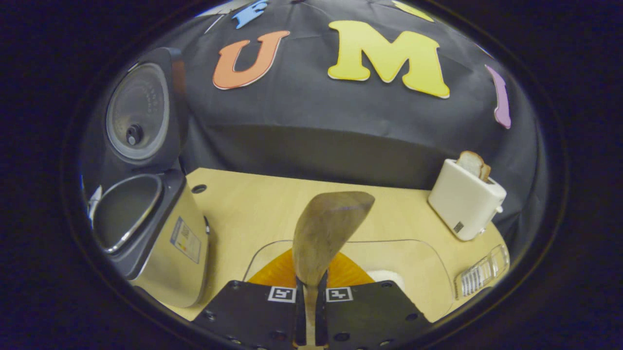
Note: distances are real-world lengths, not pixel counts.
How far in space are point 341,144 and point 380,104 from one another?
6.80 inches

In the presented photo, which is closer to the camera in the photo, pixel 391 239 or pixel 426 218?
pixel 391 239

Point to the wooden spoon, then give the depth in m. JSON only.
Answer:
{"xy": [326, 233], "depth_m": 0.076}

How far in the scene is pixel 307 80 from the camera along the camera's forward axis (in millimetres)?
351

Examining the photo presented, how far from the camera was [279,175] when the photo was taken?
0.578 meters

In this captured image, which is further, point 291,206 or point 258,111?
point 258,111

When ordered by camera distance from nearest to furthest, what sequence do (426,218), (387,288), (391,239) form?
(387,288)
(391,239)
(426,218)

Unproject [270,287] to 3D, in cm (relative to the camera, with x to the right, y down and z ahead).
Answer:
(-2.0, 5.9, 6.9)

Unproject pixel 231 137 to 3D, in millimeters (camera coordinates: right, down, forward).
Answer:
(-283, -219, 517)

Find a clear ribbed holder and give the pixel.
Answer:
(482, 274)

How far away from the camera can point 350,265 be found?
0.100 metres

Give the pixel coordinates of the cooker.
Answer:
[155,243]

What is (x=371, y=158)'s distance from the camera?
1.436ft

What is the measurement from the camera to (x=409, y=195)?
1.424ft

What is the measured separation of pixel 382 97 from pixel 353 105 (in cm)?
8.6

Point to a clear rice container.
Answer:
(418, 262)

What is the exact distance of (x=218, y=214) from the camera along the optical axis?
320 mm

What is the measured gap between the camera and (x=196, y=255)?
15.5 centimetres

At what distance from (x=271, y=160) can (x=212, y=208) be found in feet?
0.934

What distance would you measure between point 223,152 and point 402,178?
0.676 metres

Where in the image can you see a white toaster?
[465,200]

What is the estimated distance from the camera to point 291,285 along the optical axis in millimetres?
79
